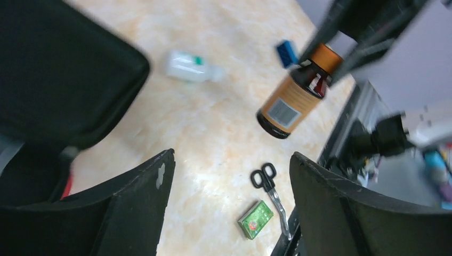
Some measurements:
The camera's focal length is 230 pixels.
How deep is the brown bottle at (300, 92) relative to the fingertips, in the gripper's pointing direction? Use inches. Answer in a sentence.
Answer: Ignoring sideways offset, the brown bottle at (300, 92) is ahead of the fingertips along the approach axis by 3.5 in.
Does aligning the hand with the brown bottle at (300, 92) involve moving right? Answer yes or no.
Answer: yes
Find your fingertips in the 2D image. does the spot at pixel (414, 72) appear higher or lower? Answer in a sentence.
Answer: In the 2D image, the spot at pixel (414, 72) appears higher than the fingertips.
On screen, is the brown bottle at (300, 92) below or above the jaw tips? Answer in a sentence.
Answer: In the camera image, the brown bottle at (300, 92) is above the jaw tips.
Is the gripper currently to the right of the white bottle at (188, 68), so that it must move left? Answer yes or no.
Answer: yes
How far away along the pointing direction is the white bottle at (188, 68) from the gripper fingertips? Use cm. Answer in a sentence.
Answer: Along the tool axis, the white bottle at (188, 68) sits beyond the tool tip by 24.1 cm.
